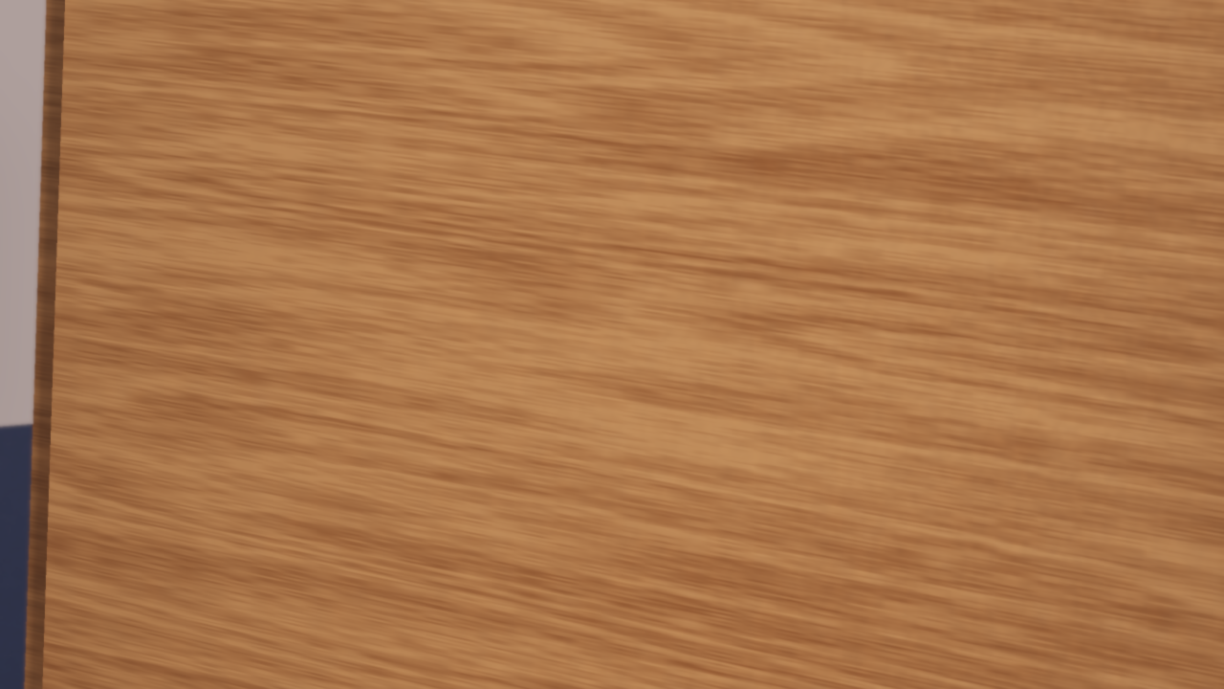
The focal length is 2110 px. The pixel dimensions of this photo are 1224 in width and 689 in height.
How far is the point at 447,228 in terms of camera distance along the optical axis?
346mm

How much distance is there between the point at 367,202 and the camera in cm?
35.2

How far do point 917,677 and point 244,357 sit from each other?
0.128m

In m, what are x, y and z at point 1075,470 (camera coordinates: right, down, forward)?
(0.068, 0.019, 0.311)

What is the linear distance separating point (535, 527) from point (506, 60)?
7.6 centimetres

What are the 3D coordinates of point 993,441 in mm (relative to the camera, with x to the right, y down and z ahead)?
(57, 14, 315)

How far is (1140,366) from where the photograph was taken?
1.001 ft

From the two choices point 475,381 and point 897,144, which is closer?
point 897,144

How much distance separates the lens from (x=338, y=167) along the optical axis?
1.158 ft

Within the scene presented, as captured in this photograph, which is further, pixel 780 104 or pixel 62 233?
pixel 62 233

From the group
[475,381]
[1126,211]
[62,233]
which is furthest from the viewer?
[62,233]

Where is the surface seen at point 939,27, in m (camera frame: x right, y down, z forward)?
(0.048, -0.047, 0.310)

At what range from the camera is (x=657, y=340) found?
0.334 metres

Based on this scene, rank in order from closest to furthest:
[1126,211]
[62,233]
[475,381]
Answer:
[1126,211]
[475,381]
[62,233]

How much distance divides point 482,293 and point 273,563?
0.064 meters

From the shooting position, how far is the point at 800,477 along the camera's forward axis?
12.91 inches

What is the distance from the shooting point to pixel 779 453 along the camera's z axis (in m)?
0.329

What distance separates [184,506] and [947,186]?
15.0 centimetres

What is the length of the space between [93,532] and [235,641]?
3.4 cm

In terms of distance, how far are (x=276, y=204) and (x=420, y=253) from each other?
2.8 cm

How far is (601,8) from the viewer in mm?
330

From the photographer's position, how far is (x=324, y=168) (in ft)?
1.162
